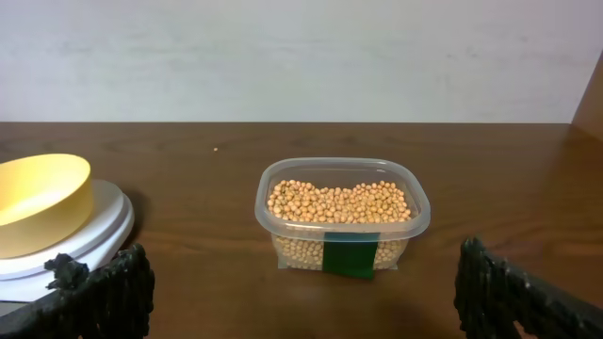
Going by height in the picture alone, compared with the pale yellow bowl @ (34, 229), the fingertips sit lower.
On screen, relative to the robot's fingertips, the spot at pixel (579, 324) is lower.
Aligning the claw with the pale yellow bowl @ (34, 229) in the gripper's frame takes 218 mm left and 78 mm down.
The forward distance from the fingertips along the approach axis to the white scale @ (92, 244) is 153 mm.
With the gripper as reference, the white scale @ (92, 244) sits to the left.
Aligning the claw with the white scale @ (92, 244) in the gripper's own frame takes 192 mm left and 110 mm down.
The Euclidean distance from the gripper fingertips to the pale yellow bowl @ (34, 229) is 266 mm.
